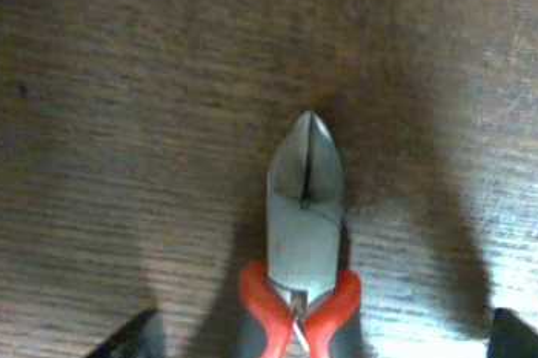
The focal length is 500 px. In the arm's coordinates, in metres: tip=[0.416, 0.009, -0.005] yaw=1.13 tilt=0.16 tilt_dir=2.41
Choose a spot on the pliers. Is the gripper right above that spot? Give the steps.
Pliers: pixel (298, 294)
Going straight down, the gripper lands at: (329, 335)
Offset right in the image ≈ -0.006 m
Offset up in the image ≈ 0.012 m
Image right, in the arm's axes = (cos(yaw), sin(yaw)) = (cos(1.13), sin(1.13)) = (0.427, 0.904)
Image up, in the arm's axes = (-sin(yaw), cos(yaw)) = (-0.904, 0.427)
Move = offset right · image right + offset up · image up = -0.006 · (0.427, 0.904) + 0.012 · (-0.904, 0.427) = (-0.013, 0.000) m
Target = tip + move = (0.416, 0.009) + (-0.013, 0.000) = (0.403, 0.009) m
Length of the move = √((-0.013)² + 0.000²) = 0.013 m
Lined up (within 0.02 m)? 0.013 < 0.02, so yes
